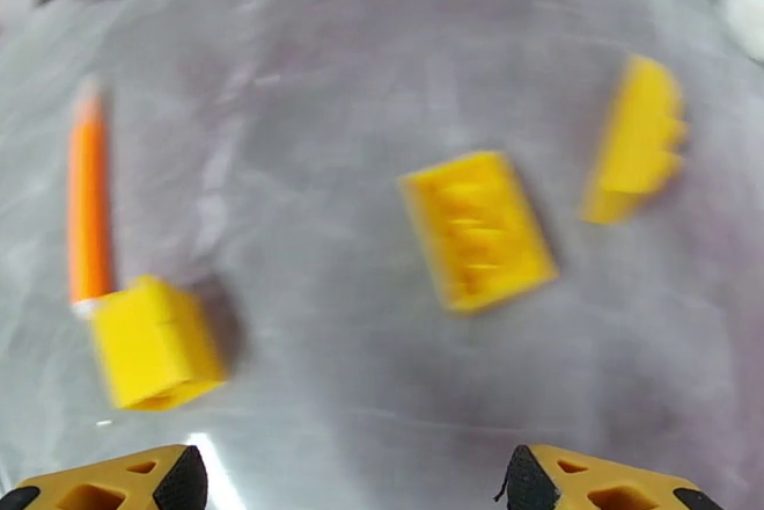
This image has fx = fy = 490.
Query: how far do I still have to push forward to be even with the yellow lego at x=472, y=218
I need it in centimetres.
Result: 8.4
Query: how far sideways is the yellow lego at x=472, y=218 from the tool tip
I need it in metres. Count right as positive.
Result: 0.037
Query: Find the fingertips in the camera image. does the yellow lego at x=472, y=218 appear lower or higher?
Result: higher
